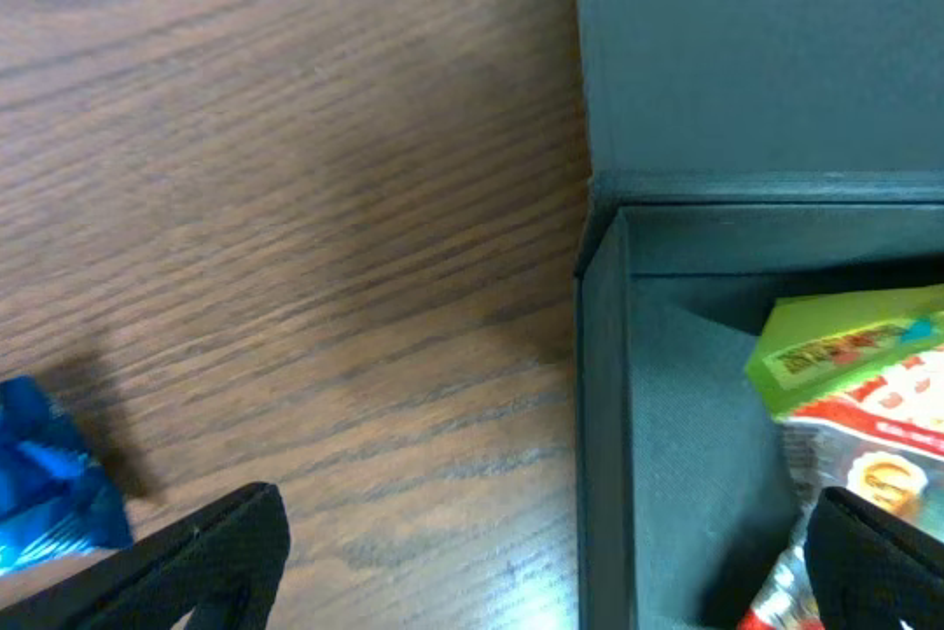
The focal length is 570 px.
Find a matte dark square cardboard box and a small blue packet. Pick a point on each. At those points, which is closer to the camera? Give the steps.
Matte dark square cardboard box: at (805, 172), depth ≈ 11.3 cm
Small blue packet: at (51, 499), depth ≈ 15.8 cm
Compare the depths: 11.3 < 15.8
Closer to the camera: matte dark square cardboard box
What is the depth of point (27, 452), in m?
0.156
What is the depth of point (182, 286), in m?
0.191
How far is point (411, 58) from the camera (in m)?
0.199
